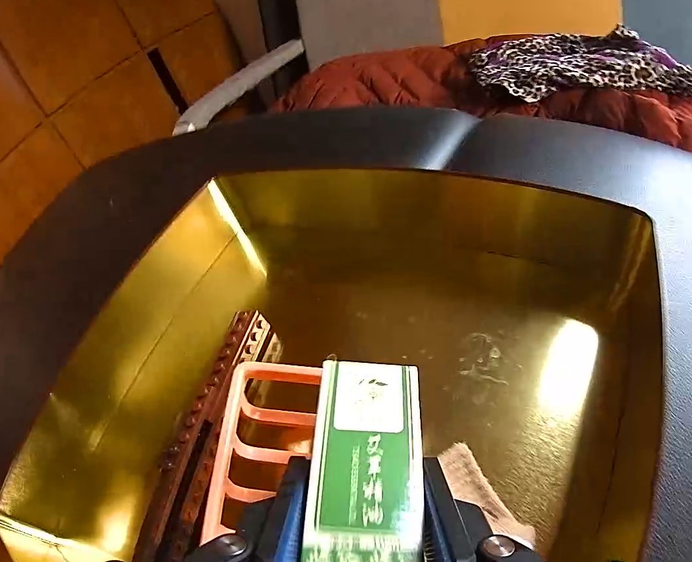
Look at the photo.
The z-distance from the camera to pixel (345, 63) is 70.3 centimetres.
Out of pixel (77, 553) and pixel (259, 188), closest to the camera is pixel (77, 553).
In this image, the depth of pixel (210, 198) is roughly 27.2 centimetres.
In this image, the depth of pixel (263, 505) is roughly 8.7 centimetres.
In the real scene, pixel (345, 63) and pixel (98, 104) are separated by 75.1 centimetres, point to point.
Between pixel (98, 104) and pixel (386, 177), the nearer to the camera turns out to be pixel (386, 177).
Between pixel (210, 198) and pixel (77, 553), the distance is 24.9 centimetres.
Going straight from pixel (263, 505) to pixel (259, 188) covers 21.8 centimetres.
